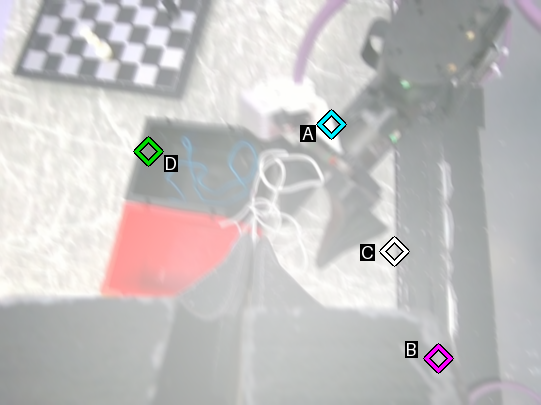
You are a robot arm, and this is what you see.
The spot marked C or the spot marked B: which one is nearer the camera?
the spot marked B

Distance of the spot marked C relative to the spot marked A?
About 26.1 centimeters, straight-line.

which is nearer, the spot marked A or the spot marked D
The spot marked A is the nearer one.

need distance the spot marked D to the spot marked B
~47.1 centimeters

